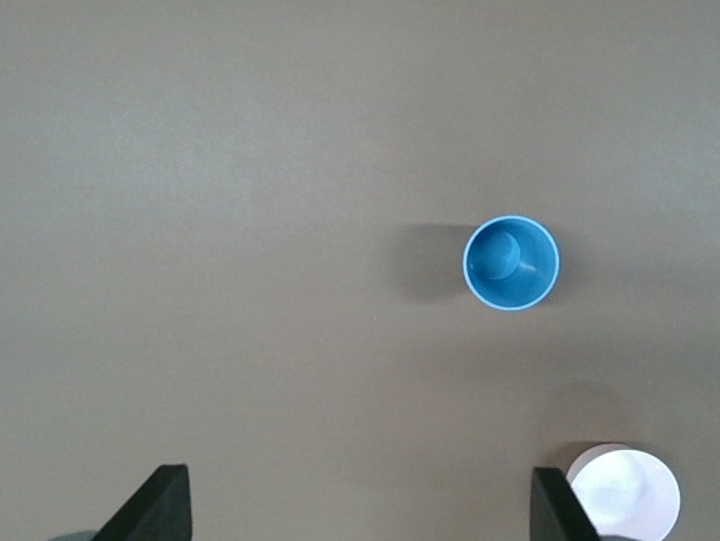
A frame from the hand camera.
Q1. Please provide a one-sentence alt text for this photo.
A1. A blue cup and a white, cup-like container rest on a plain greyish surface, viewed from above with dark gripper fingers at the lower edge.

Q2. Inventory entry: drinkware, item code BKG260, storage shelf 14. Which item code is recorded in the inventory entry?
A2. BKG260

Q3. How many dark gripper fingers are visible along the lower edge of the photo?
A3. There are two dark gripper fingers visible.

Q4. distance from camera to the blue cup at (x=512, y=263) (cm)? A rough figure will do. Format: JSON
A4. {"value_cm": 59}

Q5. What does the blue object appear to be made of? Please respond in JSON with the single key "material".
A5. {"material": "plastic"}

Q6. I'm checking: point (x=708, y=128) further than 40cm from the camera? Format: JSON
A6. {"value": true}

